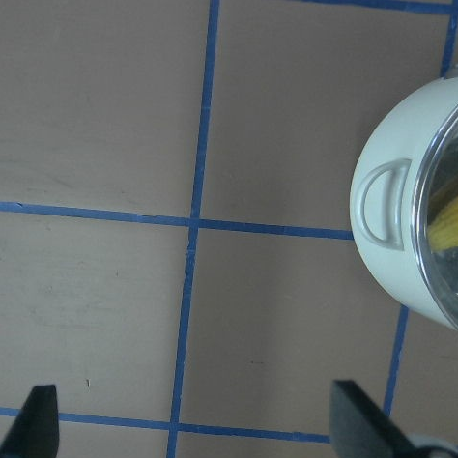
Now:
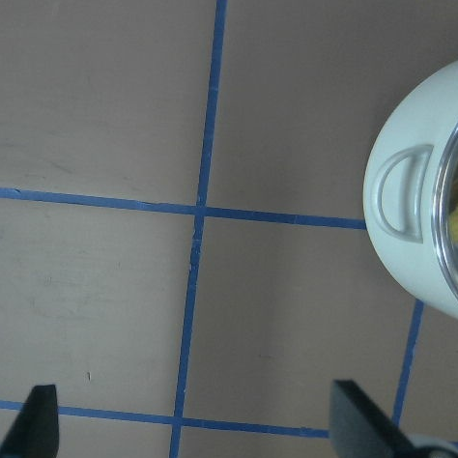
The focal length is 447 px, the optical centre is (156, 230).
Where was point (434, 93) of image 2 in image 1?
[411, 111]
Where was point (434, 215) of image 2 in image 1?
[413, 225]
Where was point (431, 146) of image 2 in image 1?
[409, 160]
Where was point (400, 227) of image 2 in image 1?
[383, 236]
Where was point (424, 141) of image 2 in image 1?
[403, 156]
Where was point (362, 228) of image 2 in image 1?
[350, 238]
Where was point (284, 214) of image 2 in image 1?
[274, 226]
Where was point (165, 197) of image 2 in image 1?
[161, 210]
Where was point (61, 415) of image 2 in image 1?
[61, 420]
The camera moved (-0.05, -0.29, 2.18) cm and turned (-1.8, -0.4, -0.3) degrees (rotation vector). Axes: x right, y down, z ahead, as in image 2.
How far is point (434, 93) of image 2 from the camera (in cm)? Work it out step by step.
In image 1: (411, 111)
Lens distortion: small
With the camera's turn undone = (411, 111) rotated by (1.8, 0.4, 0.3) degrees = (418, 97)
Parallax in x = 418 - 434 = -16 px
Pixels from centre = 418 - 156 = 262 px
Depth = (focal length * move right - pixels from centre * move ahead) / parallax = (447 * (-0.05) - 262 * 2.18) / (-16) = (-22.35 - 571.16) / (-16) = -593.51 / (-16) = 37.1 cm
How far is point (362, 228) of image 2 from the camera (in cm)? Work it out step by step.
In image 1: (350, 238)
Lens distortion: small
With the camera's turn undone = (350, 238) rotated by (1.8, 0.4, 0.3) degrees = (354, 225)
Parallax in x = 354 - 362 = -8 px, too small to triangulate
Estimated depth: about 45.9 cm
